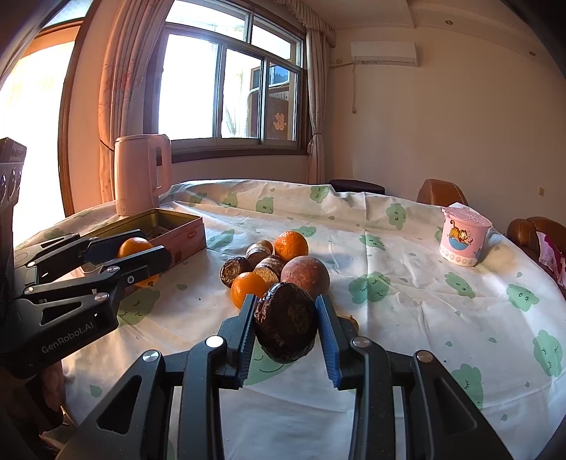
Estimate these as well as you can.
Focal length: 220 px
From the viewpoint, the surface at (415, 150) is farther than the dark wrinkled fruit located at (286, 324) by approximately 1797 mm.
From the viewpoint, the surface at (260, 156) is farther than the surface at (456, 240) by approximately 1502 mm.
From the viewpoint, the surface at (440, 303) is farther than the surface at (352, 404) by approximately 92 mm.
